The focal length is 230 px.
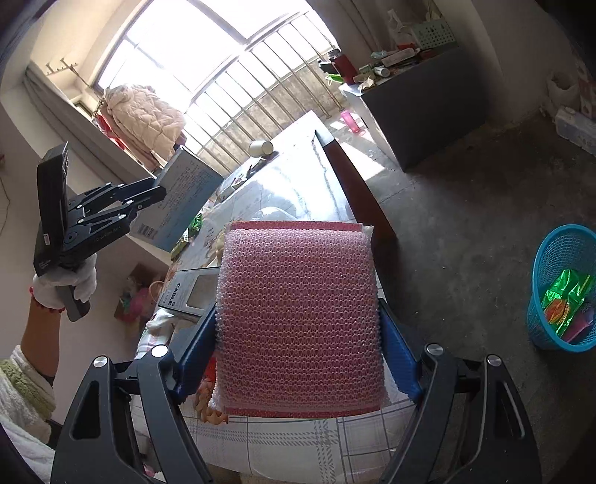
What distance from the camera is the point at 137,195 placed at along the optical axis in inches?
8.10

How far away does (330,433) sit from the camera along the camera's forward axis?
0.124 meters

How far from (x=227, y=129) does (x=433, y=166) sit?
1.970 metres

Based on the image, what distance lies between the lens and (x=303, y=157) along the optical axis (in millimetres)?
441

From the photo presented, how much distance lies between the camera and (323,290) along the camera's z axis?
108 mm

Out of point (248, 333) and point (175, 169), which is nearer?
point (248, 333)

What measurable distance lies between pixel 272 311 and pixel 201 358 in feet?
0.131

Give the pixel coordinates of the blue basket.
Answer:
(558,290)

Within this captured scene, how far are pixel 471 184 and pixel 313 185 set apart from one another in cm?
69.9

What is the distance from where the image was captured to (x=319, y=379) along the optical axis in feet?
0.291

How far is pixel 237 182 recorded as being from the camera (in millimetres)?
793

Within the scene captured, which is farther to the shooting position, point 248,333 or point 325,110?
point 325,110

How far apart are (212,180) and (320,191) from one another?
0.493ft

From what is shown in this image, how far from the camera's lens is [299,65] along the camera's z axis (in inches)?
62.27

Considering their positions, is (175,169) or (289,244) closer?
(289,244)

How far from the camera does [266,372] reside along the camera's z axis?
9.1 centimetres

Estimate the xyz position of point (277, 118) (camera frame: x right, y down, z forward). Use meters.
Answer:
(-0.187, -1.253, 1.989)

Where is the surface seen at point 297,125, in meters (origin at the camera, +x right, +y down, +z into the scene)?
(0.003, -0.483, 0.819)
